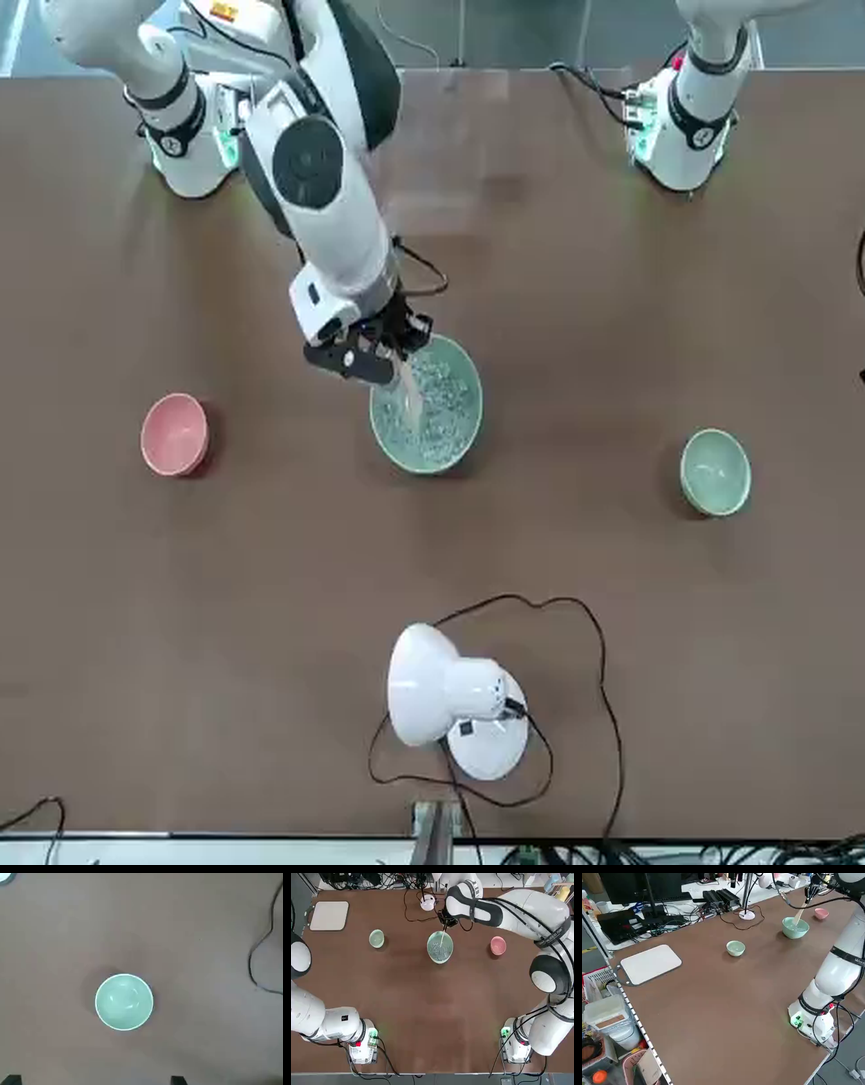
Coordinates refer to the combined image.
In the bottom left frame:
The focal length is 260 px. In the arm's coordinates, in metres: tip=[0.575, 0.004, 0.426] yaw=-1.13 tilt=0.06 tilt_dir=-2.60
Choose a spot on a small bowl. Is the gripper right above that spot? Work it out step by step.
Small bowl: pixel (124, 1002)
Going straight down, the gripper lands at: (109, 987)
Error right in the image ≈ 0.034 m
Error up in the image ≈ -0.035 m
Image right, in the arm's axes = (cos(yaw), sin(yaw)) = (cos(-1.13), sin(-1.13)) = (0.427, -0.904)
Image up, in the arm's axes = (-sin(yaw), cos(yaw)) = (0.904, 0.427)
Move = error right × image right + error up × image up = 0.034 × (0.427, -0.904) + (-0.035) × (0.904, 0.427) = (-0.017, -0.046) m
Target = tip + move = (0.575, 0.004) + (-0.017, -0.046) = (0.558, -0.042) m
Distance to move = √((-0.017)² + (-0.046)²) = 0.049 m
Lined up (within 0.02 m)? 0.049 ≥ 0.02, so no
